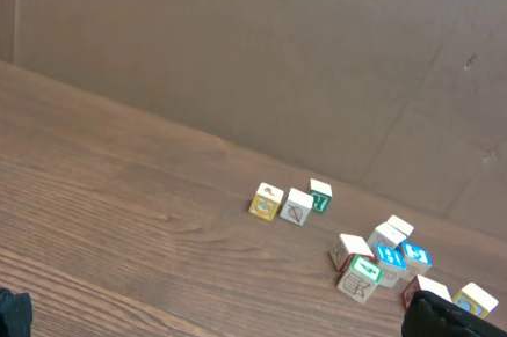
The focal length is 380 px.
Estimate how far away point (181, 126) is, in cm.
63.0
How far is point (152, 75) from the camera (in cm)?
64.5
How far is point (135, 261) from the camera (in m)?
0.340
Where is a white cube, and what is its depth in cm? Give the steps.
Location: (298, 204)
Opposite edges: (291, 220), (302, 192)
Apparent size = sqrt((302 - 291)**2 + (220 - 192)**2) = 30 px
True size ~ 3.7 cm
Distance from the camera = focal length * true size / apparent size = 380 * 3.7 / 30 = 46.9 cm
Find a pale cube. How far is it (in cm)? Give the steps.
Location: (360, 279)
Opposite edges: (350, 295), (372, 262)
Apparent size = sqrt((372 - 350)**2 + (295 - 262)**2) = 40 px
True size ~ 4.0 cm
Distance from the camera = focal length * true size / apparent size = 380 * 4.0 / 40 = 38.0 cm
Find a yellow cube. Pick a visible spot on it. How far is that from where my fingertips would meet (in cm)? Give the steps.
Where the fingertips would meet: pixel (199, 311), depth ~ 9.5 cm
Yellow cube: pixel (265, 205), depth ~ 45.1 cm
Forward = object depth - fingertip depth = 45.1 - 9.5 = 35.6 cm
Right of the fingertips ~ 7.5 cm
Down from the fingertips ~ -0.1 cm
Straight-line distance = sqrt(forward**2 + right**2 + down**2) = sqrt(35.6**2 + 7.5**2 + (-0.1)**2) = 36.4 cm
